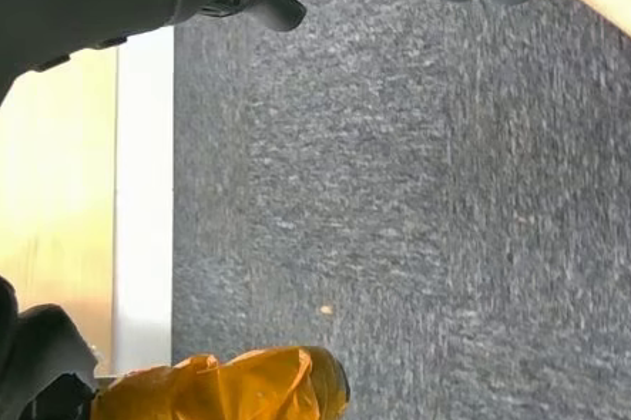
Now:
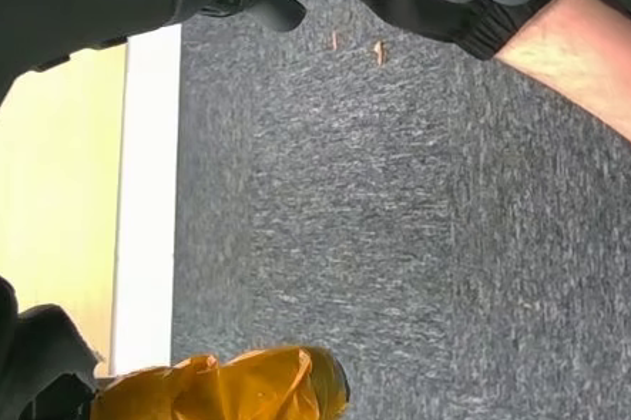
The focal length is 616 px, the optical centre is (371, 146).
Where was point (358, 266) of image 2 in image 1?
[355, 190]
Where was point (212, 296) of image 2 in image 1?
[212, 227]
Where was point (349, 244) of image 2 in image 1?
[346, 168]
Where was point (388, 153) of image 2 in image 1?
[384, 75]
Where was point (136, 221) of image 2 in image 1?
[133, 156]
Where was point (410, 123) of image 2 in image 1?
[407, 43]
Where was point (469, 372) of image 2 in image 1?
[464, 287]
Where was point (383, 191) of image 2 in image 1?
[380, 114]
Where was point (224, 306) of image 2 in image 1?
[223, 236]
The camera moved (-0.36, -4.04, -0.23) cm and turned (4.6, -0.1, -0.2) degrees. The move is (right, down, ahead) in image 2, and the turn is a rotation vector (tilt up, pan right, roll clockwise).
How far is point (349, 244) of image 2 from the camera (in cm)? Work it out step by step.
Same point in image 1: (346, 168)
Lens distortion: small
Corrected for the turn = (346, 168) rotated by (-4.6, 0.1, 0.2) degrees = (347, 218)
Disparity in y = 218 − 244 = -26 px
Pixels from centre = 218 − 146 = 72 px
Depth = (focal length × move down − pixels from centre × move ahead) ÷ disparity = (616 × (-4.04) − 72 × (-0.23)) ÷ (-26) = (-2488.64 − (-16.56)) ÷ (-26) = -2472.08 ÷ (-26) = 95.1 cm
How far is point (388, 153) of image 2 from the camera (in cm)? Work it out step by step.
Same point in image 1: (384, 75)
Lens distortion: small
Corrected for the turn = (384, 75) rotated by (-4.6, 0.1, 0.2) degrees = (385, 125)
Disparity in y = 125 − 153 = -28 px
Pixels from centre = 125 − 146 = -21 px
Depth = (focal length × move down − pixels from centre × move ahead) ÷ disparity = (616 × (-4.04) − (-21) × (-0.23)) ÷ (-28) = (-2488.64 − 4.83) ÷ (-28) = -2493.47 ÷ (-28) = 89.1 cm
